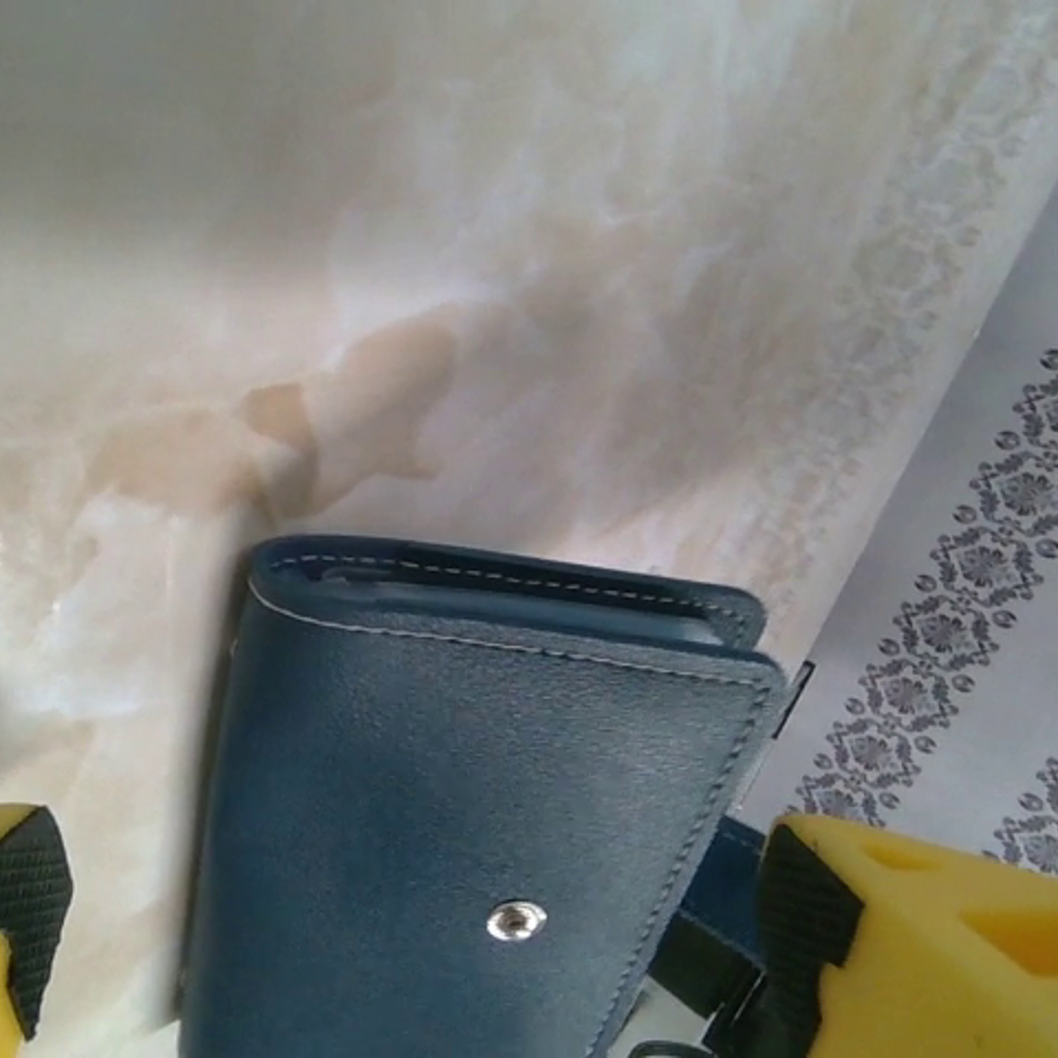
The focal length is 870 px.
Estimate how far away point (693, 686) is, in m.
0.116
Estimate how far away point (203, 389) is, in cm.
9.6
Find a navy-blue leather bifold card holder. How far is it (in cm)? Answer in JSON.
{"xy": [483, 754], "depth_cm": 11.9}
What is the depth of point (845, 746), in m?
0.719
